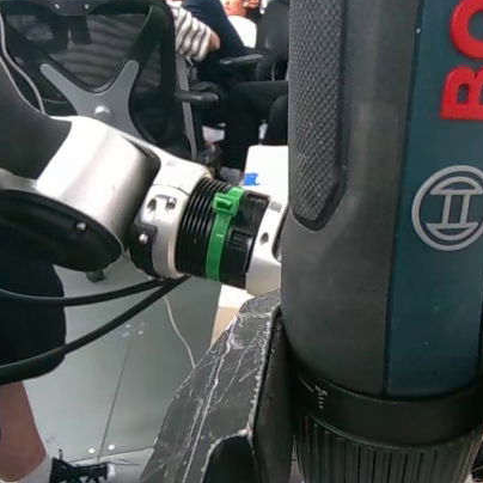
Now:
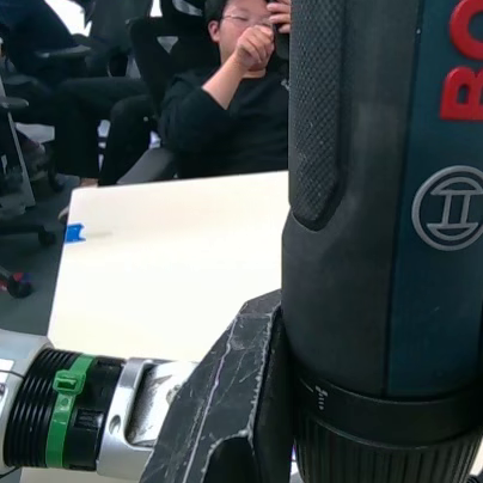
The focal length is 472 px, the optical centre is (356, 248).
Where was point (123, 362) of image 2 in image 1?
hidden
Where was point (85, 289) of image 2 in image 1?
hidden
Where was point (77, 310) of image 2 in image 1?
hidden
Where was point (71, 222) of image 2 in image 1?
[248, 172]
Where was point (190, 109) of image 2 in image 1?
hidden
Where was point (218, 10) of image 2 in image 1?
hidden
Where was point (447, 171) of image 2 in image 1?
moved
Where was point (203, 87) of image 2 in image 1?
hidden
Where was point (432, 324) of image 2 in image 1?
on the gripper
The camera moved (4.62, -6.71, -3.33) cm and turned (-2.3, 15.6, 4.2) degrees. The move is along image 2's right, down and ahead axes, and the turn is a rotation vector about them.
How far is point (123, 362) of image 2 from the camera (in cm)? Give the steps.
In image 1: hidden, so can't triangulate
Depth by eye ≈ 23.1 cm
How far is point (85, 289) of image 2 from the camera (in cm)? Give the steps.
In image 1: hidden, so can't triangulate
Depth by eye ≈ 41.6 cm
